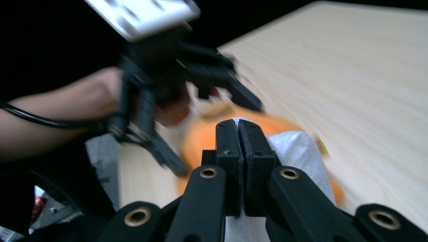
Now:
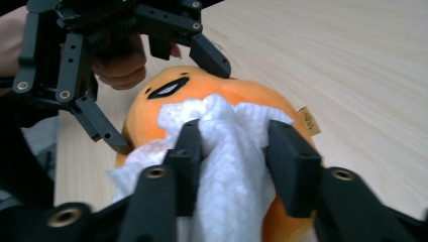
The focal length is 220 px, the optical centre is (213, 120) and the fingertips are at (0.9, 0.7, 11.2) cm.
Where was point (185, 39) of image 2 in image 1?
[223, 84]
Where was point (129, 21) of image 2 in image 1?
[183, 76]
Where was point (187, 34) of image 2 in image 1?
[225, 81]
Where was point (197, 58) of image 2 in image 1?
[232, 97]
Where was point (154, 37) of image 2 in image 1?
[198, 83]
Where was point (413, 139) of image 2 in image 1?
[417, 164]
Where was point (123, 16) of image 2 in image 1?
[178, 73]
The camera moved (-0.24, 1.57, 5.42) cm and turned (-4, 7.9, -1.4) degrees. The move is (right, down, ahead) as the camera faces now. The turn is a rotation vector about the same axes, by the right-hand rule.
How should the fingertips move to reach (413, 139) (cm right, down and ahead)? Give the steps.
In image 1: (417, 164)
Lens distortion: small
Corrected for the turn = (417, 164) rotated by (4, -7.9, 1.4) degrees = (364, 148)
Parallax in x = 364 − 413 = -49 px
Pixels from centre = 364 − 213 = 151 px
Depth = (focal length × move right − pixels from centre × move ahead) / parallax = (220 × (-0.24) − 151 × 5.42) / (-49) = (-52.8 − 818.42) / (-49) = -871.22 / (-49) = 17.8 cm
Right of the camera = (x − centre x) × depth / focal length = (413 − 213) × 17.8 / 220 = 16.2 cm
Down from the camera = (y − centre y) × depth / focal length = (139 − 120) × 17.8 / 220 = 1.5 cm
Offset = (right, down, depth) − fingertips = (16.2, 1.5, 17.8) − (0.9, 0.7, 11.2) = (15.3, 0.8, 6.6) cm
Between the fingers? no
